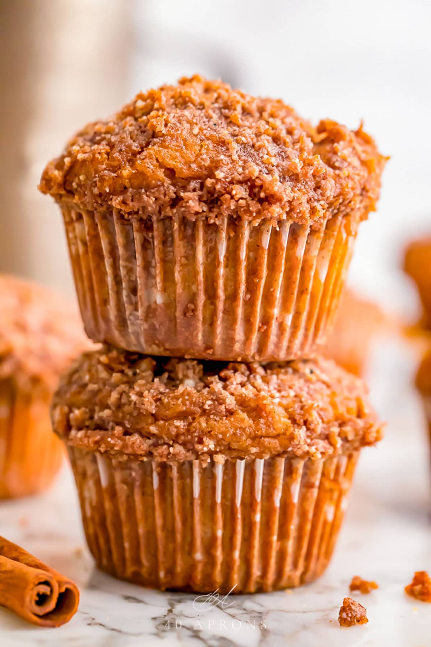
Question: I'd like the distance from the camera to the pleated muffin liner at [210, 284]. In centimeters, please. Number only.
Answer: 25.0

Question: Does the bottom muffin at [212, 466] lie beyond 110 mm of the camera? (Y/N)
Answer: Y

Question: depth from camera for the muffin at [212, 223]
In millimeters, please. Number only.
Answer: 244

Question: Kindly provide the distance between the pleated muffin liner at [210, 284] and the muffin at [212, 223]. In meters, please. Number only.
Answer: 0.015

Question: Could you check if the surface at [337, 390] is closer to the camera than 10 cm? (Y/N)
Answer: N

